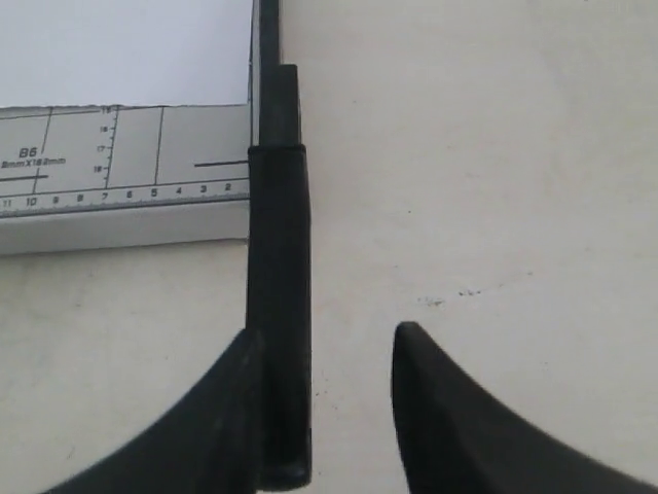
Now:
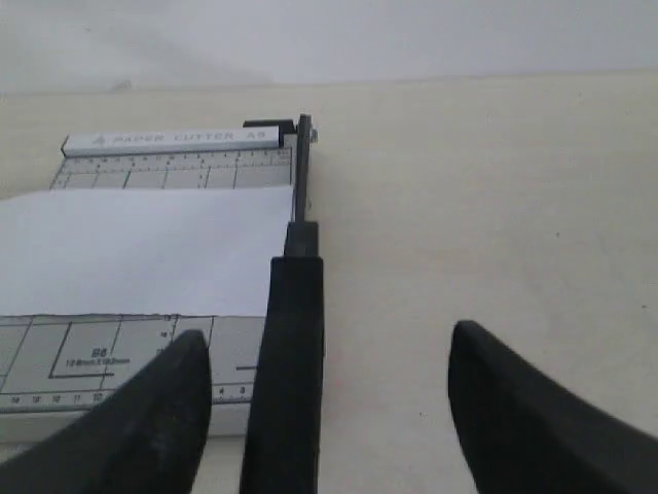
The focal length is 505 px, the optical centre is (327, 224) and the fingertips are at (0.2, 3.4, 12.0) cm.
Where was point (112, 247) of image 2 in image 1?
[30, 29]
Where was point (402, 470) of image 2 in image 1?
[389, 269]
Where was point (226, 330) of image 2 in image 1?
[181, 124]
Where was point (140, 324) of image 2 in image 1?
[74, 118]
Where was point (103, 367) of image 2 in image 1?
[34, 169]
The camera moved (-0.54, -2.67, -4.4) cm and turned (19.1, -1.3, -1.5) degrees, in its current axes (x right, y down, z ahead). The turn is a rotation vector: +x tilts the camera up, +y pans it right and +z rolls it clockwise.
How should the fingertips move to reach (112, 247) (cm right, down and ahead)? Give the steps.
Match in image 1: (30, 29)
Lens distortion: small
Corrected for the turn = (30, 29) rotated by (-19.1, 1.3, 1.5) degrees = (67, 201)
Parallax in y = 201 - 247 = -46 px
Pixels from centre = 201 - 224 = -23 px
Depth = (focal length · move down - pixels from centre · move ahead) / parallax = (505 · (-2.67) - (-23) · (-4.4)) / (-46) = (-1348.35 - 101.2) / (-46) = -1449.55 / (-46) = 31.5 cm
Right of the camera = (x - centre x) · depth / focal length = (112 - 327) · 31.5 / 505 = -13.4 cm
Down from the camera = (y - centre y) · depth / focal length = (247 - 224) · 31.5 / 505 = 1.4 cm
From the fingertips = (right, down, depth) - fingertips = (-13.4, 1.4, 31.5) - (0.2, 3.4, 12.0) = (-13.6, -2.0, 19.5) cm
If I closed now, would that point be between the fingertips? no
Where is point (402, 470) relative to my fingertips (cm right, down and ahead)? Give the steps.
Match in image 1: (389, 269)
Lens distortion: small, but the shift is too small to rely on once the turn is undone
Depth by eye ≈ 25.4 cm
Right of the camera ≈ 3.7 cm
Down from the camera ≈ 12.2 cm
From the fingertips = (right, down, depth) - fingertips = (3.7, 12.2, 25.4) - (0.2, 3.4, 12.0) = (3.5, 8.8, 13.4) cm
If I closed now, would that point be between the fingertips? no
